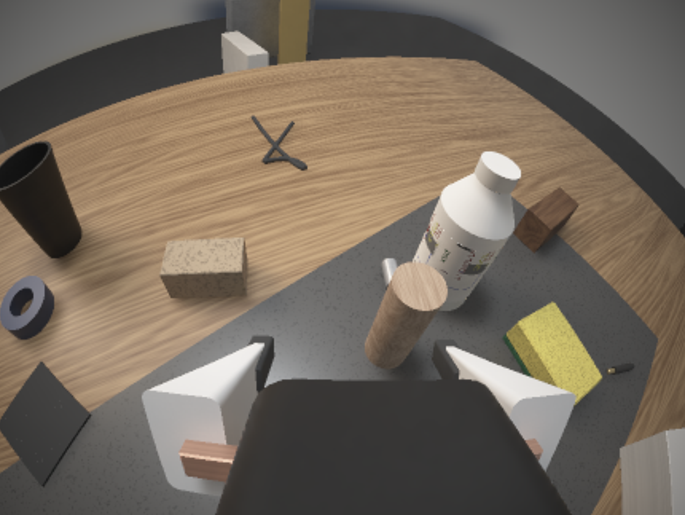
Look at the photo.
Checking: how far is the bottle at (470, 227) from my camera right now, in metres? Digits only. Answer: 0.225
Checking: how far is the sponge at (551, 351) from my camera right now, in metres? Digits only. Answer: 0.248
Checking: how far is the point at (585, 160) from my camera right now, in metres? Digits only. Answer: 0.569
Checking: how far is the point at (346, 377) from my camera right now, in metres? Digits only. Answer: 0.249
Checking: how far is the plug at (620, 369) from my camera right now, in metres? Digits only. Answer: 0.268
